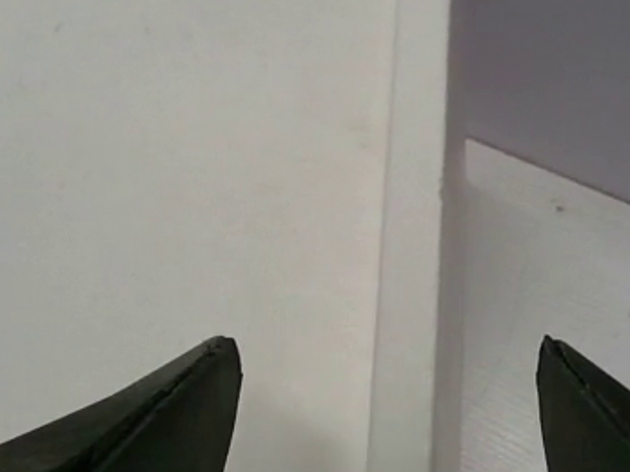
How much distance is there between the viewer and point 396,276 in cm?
16.4

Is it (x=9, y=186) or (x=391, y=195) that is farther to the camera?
(x=9, y=186)

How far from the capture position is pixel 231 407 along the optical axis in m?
0.146

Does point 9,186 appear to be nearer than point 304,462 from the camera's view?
No

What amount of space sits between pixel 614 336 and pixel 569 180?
0.108 metres

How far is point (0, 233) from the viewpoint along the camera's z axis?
23.3 centimetres

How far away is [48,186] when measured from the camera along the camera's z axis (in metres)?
0.236

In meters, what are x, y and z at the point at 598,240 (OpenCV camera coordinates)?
(0.180, 0.002, 0.434)

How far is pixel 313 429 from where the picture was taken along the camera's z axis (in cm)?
18.8

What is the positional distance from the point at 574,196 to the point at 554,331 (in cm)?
9.2

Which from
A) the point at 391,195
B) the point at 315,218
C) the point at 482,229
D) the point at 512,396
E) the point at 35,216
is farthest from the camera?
the point at 482,229

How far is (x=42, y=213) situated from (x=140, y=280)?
0.041 meters

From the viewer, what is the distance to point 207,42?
0.243 meters

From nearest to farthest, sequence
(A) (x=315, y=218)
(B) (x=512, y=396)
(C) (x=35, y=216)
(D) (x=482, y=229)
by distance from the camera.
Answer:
1. (A) (x=315, y=218)
2. (C) (x=35, y=216)
3. (B) (x=512, y=396)
4. (D) (x=482, y=229)

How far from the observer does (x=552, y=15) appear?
1.098ft

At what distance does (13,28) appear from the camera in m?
0.263

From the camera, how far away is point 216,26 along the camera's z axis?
0.245 m

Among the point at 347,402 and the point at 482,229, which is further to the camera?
the point at 482,229

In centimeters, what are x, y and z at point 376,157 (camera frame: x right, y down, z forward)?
(1.9, -2.4, 21.4)

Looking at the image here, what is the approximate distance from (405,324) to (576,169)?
321 mm

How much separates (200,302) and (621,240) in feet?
1.040

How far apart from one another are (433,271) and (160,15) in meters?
0.144

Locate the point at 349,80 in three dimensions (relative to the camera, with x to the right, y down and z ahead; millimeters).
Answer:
(11, -48, 226)
